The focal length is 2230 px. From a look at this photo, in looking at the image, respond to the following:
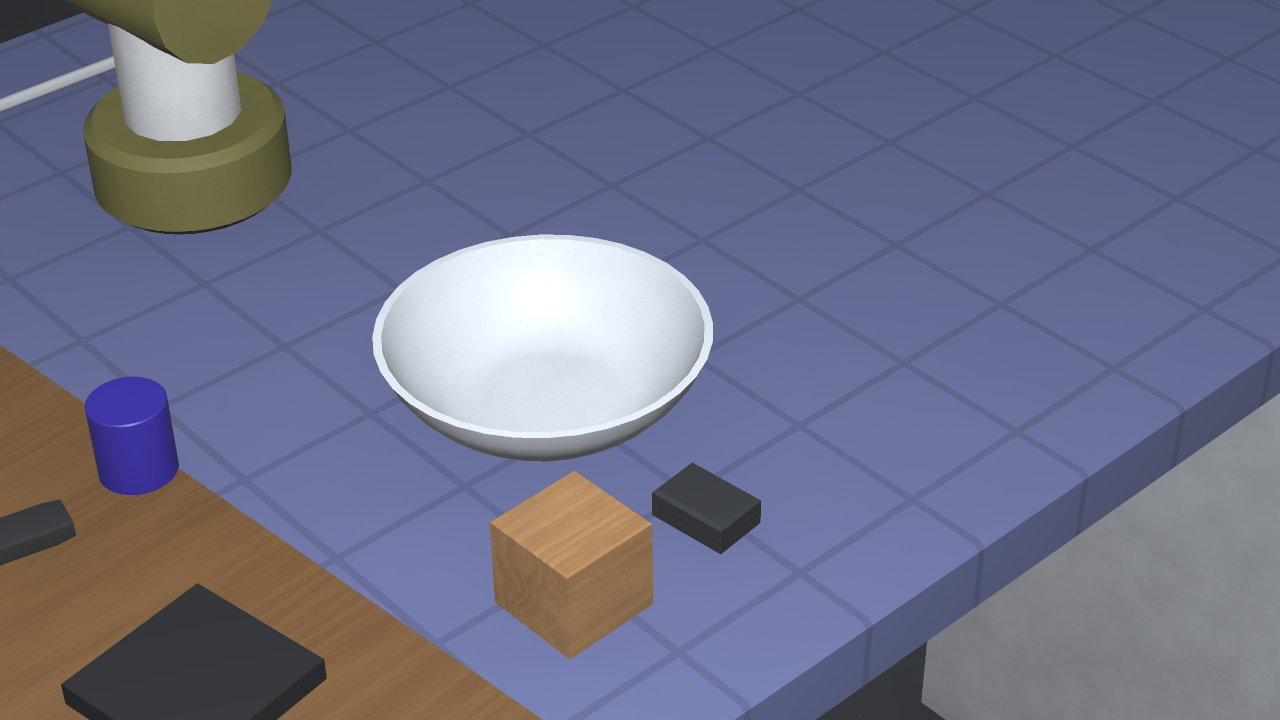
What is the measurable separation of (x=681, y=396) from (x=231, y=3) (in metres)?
0.238

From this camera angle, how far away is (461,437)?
0.732 metres

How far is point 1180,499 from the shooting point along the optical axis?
5.217ft

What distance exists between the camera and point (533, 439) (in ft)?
2.367

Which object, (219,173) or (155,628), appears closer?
(155,628)

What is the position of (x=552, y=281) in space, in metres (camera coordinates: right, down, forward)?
(-0.032, -0.029, 0.814)

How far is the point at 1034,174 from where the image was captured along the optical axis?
2.965ft

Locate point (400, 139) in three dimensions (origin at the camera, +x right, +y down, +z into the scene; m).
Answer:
(-0.100, -0.092, 0.929)

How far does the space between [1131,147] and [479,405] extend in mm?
312

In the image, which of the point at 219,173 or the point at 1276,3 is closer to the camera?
the point at 219,173

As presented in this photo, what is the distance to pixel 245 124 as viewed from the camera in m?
0.873

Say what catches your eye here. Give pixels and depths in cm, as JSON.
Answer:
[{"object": "cube", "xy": [572, 563], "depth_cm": 66.9}, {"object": "block", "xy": [706, 508], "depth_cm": 72.4}]

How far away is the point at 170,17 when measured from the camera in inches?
32.01

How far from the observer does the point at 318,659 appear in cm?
67.5

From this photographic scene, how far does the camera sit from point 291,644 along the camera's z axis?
0.681 m

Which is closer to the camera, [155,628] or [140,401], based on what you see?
[155,628]

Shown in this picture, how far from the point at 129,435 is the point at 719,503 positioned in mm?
195

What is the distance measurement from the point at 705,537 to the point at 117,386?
0.669 feet
